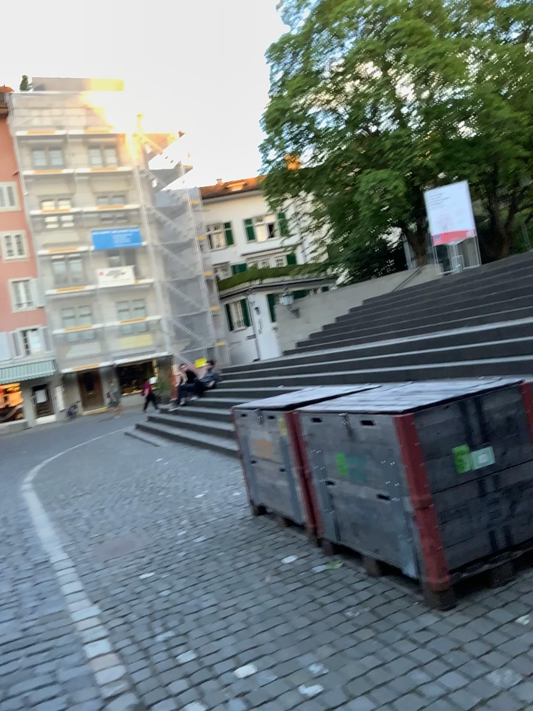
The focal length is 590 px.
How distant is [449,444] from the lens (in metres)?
2.86

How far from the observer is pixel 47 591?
402 cm

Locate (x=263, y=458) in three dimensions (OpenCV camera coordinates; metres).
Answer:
(-0.01, 0.87, 4.64)

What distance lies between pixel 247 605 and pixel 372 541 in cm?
78

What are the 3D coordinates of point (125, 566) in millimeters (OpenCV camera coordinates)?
(-1018, 1587, 4277)

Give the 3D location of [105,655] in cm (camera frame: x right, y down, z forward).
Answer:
(-80, 154, 296)

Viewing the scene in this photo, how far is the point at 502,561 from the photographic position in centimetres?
295

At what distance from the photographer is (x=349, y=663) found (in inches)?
96.3

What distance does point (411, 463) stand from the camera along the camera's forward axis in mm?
2826

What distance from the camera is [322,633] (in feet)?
9.00

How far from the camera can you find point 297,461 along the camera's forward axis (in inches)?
159

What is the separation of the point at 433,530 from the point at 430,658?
0.58 m

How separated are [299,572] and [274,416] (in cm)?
117

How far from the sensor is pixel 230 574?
12.2ft

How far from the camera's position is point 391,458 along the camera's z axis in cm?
297
